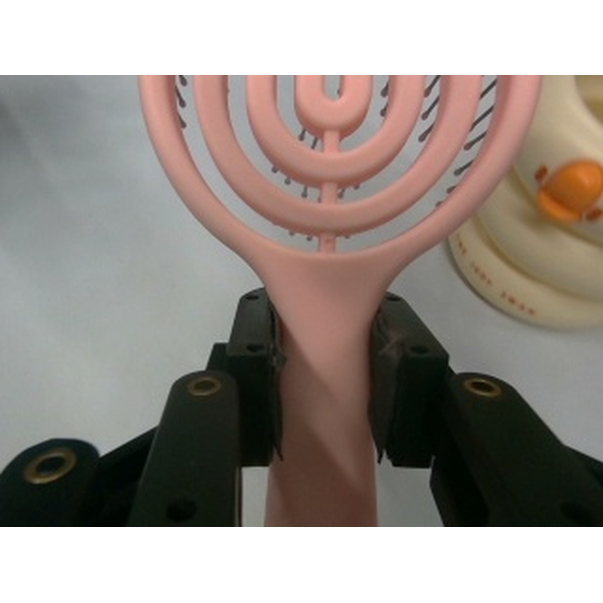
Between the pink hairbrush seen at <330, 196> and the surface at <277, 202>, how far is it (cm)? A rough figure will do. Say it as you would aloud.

One centimetre

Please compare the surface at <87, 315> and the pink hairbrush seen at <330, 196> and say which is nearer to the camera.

The pink hairbrush seen at <330, 196>

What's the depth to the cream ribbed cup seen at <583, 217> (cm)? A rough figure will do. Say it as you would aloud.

Fifteen centimetres

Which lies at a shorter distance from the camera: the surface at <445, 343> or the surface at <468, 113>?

The surface at <468, 113>

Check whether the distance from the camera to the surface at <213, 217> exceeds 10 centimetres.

No

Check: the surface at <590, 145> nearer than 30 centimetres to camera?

Yes

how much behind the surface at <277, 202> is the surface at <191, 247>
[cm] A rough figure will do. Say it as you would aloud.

Fifteen centimetres

